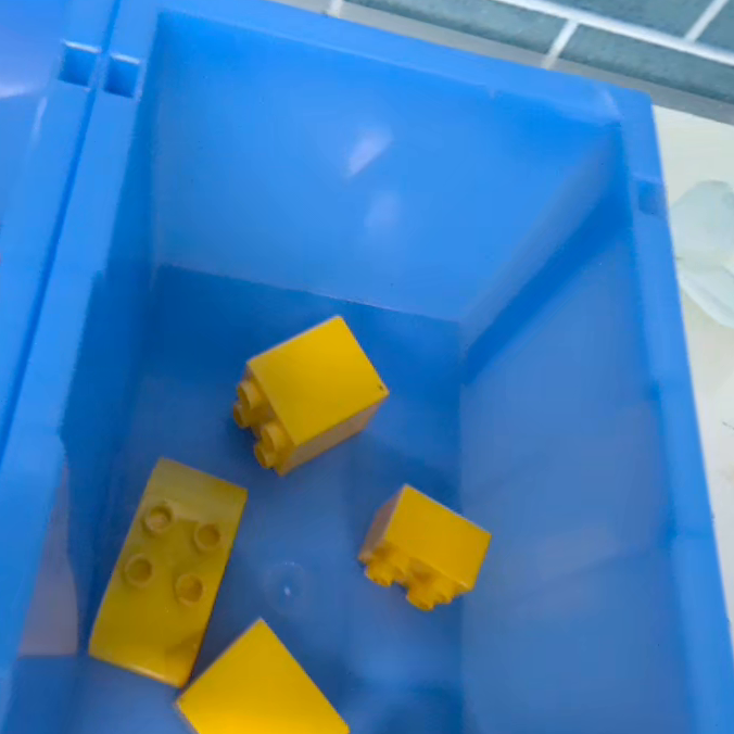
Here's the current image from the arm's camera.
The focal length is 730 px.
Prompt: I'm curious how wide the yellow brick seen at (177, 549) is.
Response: 32 mm

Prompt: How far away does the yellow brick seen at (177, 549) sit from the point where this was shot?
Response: 231 mm

